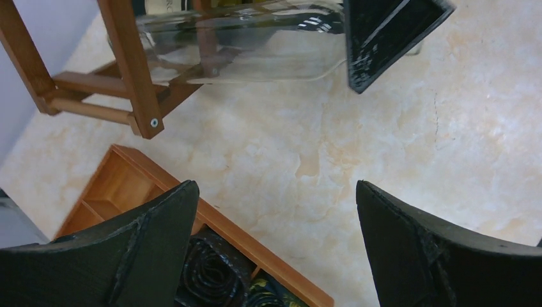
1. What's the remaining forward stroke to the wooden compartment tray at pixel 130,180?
151 mm.
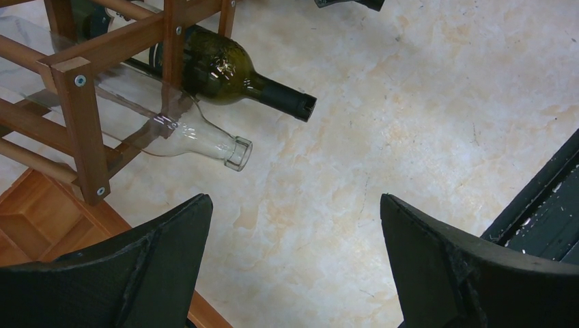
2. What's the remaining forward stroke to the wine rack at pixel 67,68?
71 mm.
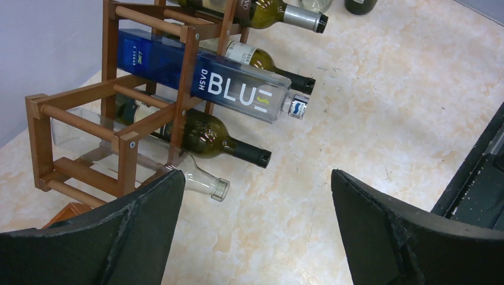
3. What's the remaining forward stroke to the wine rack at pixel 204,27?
257 mm.
